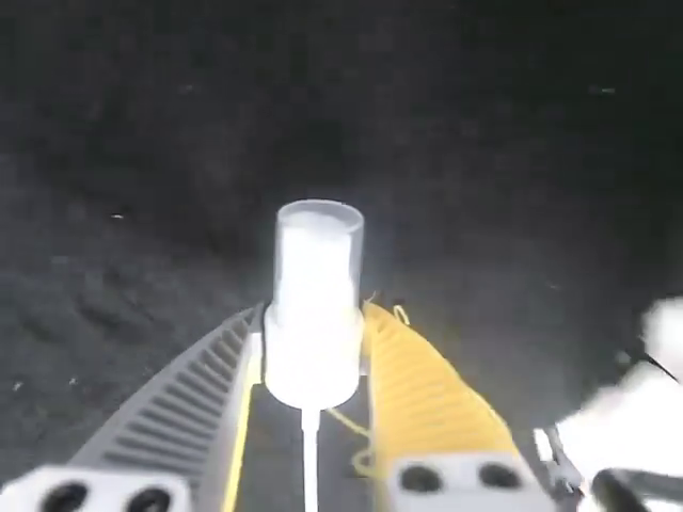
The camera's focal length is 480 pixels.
Prompt: I'm checking: pixel <469, 249> further than 10 centimetres from the camera?
Response: yes

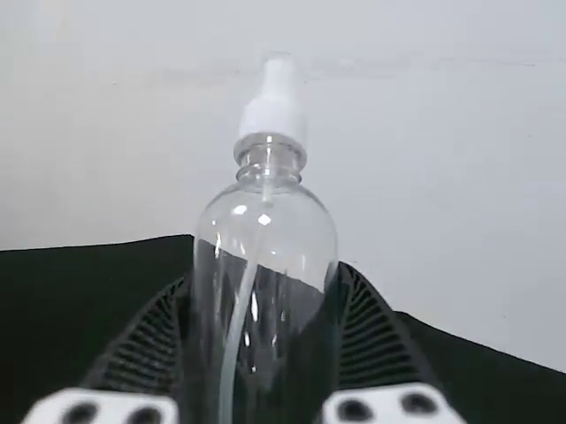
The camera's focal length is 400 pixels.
Prompt: I'm checking: pixel <438, 184> further than 10 centimetres from the camera?
Response: yes

